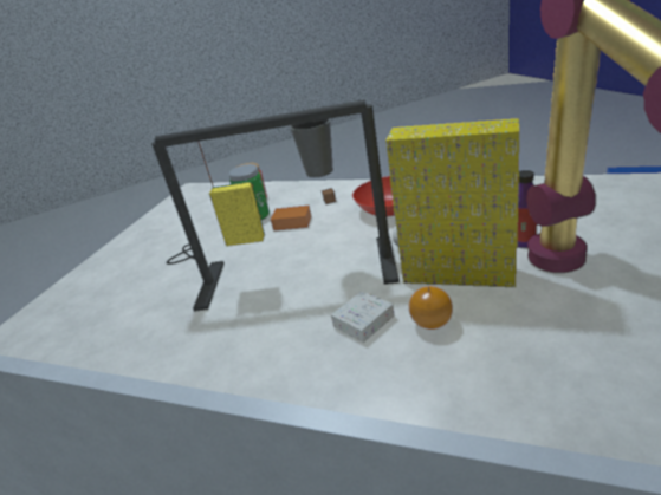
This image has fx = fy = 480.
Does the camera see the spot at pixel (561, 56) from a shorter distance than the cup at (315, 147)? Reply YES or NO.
YES

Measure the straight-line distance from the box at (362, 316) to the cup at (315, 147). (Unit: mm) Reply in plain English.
A straight line from the box at (362, 316) to the cup at (315, 147) would be 297 mm long.

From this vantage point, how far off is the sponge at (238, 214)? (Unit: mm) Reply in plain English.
The depth of the sponge at (238, 214) is 869 mm.

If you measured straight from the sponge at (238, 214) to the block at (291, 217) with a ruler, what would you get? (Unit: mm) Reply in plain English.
The real-world distance between the sponge at (238, 214) and the block at (291, 217) is approximately 259 mm.

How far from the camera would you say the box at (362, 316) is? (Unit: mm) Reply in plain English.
The distance from the camera to the box at (362, 316) is 778 mm.

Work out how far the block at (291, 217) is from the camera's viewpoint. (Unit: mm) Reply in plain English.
From the viewpoint of this photo, the block at (291, 217) is 1116 mm away.

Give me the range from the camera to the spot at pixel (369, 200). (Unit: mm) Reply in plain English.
In camera coordinates, the spot at pixel (369, 200) has a depth of 1161 mm.

